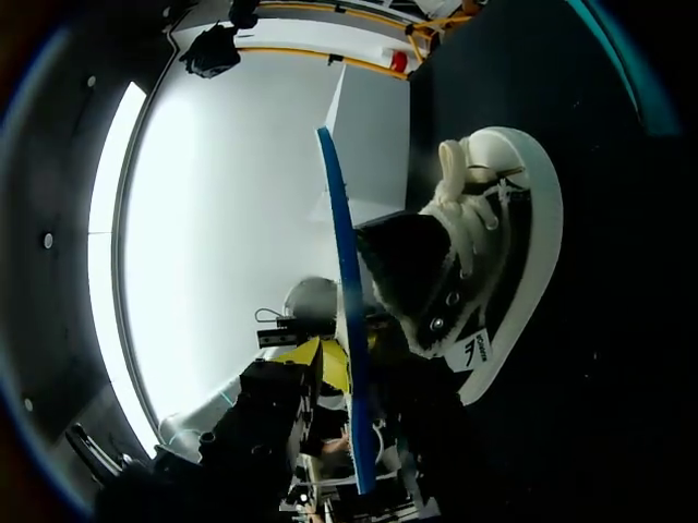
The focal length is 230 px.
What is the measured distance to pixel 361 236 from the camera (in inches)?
5.24

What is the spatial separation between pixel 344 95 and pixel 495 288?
389 mm

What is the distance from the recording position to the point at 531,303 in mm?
126

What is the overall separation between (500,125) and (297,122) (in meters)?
1.625

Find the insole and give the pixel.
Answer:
(345, 262)

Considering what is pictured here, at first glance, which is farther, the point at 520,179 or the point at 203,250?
the point at 203,250

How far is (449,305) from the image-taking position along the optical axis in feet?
0.421

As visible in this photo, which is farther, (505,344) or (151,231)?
(151,231)

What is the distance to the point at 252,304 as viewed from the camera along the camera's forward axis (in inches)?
62.08

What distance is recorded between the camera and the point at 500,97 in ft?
0.526

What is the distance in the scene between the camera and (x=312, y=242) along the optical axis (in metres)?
1.623

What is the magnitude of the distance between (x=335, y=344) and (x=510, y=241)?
130 mm

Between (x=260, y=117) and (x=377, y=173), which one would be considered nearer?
(x=377, y=173)

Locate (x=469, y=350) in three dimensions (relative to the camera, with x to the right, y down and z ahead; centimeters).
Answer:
(8.4, 6.4, 13.5)

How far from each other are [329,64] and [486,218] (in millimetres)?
1457

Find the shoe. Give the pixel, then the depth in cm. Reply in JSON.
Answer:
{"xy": [479, 262], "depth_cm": 12.6}

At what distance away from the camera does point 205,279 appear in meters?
1.484

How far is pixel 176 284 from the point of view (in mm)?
1435

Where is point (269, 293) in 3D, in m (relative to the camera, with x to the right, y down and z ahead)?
(-0.572, 0.261, 1.599)
